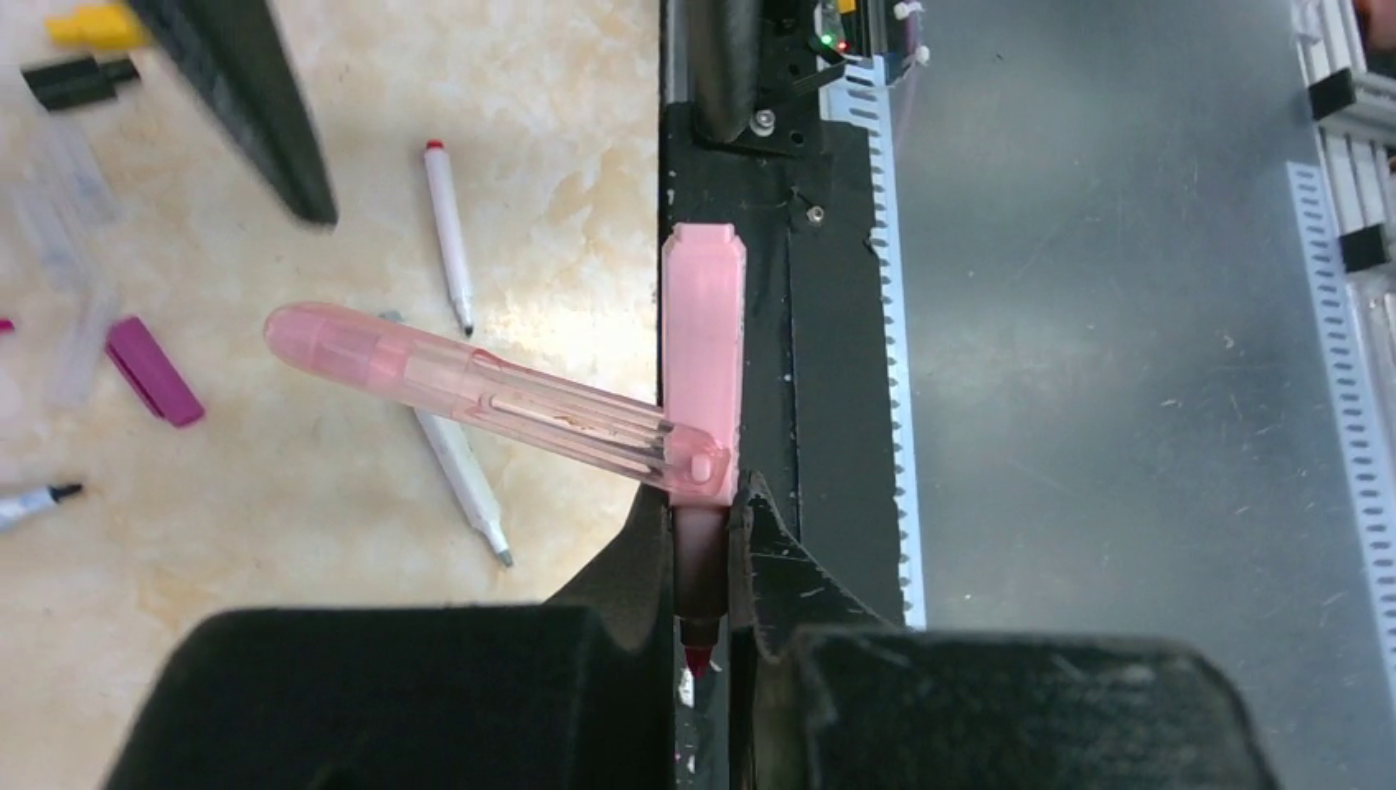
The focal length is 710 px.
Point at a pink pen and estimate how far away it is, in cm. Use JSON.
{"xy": [428, 371], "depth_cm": 12.1}
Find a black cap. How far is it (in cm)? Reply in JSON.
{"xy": [69, 83], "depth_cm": 25.9}
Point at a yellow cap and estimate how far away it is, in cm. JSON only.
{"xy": [114, 37], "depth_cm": 26.9}
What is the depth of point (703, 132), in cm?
34.8
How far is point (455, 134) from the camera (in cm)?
31.6
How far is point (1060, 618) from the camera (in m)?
0.369
